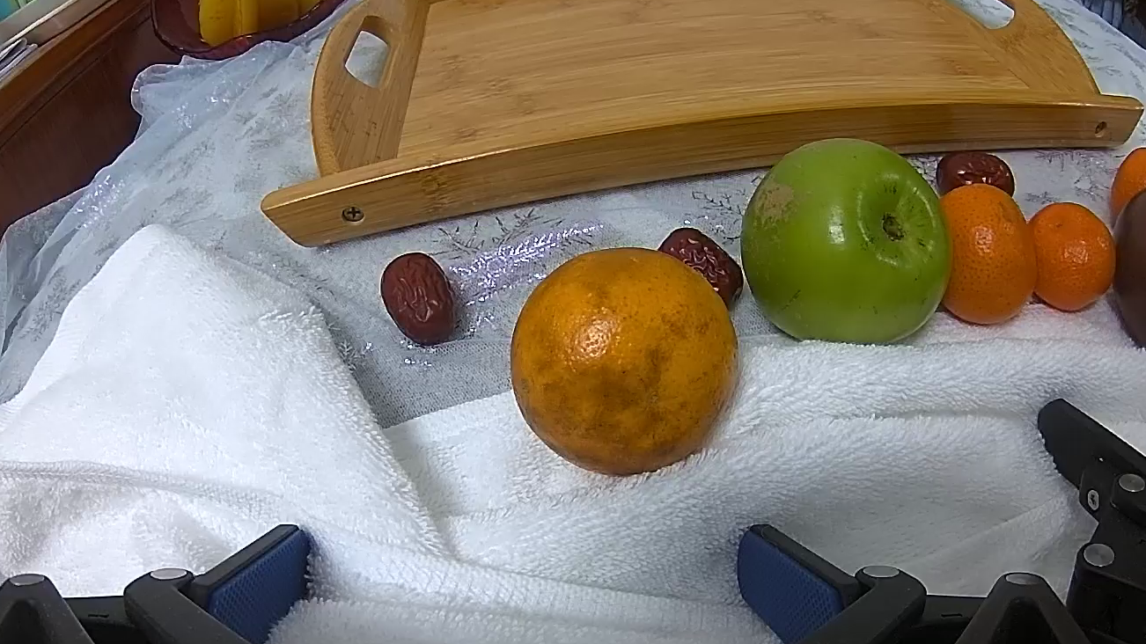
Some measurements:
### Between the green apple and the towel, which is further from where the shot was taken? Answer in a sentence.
Of the towel and the green apple, the one sitting further away is the towel.

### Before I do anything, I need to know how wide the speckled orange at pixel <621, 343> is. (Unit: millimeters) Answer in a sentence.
The speckled orange at pixel <621, 343> measures 50 millimeters across.

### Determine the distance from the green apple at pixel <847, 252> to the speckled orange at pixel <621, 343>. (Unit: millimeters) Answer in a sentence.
The Euclidean distance from the green apple at pixel <847, 252> to the speckled orange at pixel <621, 343> measures 62 millimeters.

